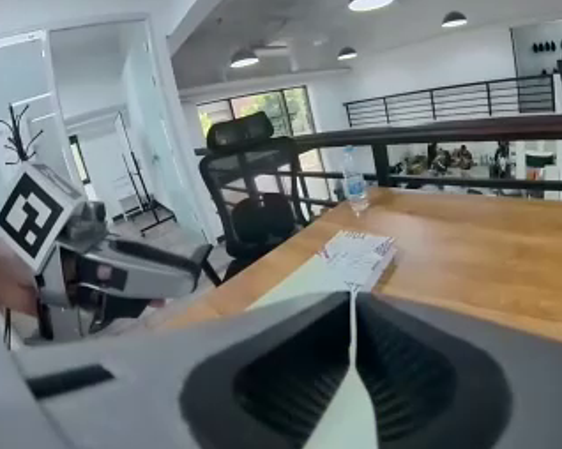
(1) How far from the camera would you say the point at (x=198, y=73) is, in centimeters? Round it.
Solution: roughly 488 cm
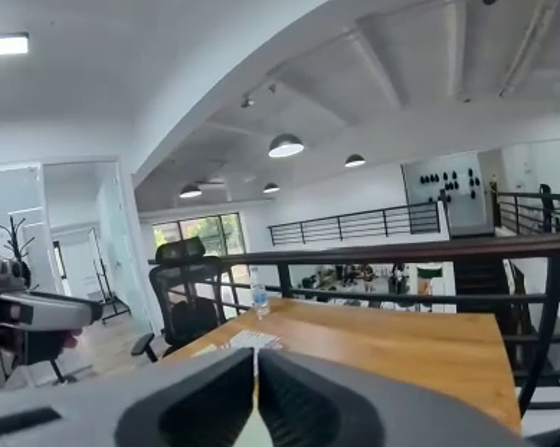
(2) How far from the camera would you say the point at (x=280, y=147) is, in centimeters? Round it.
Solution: roughly 295 cm
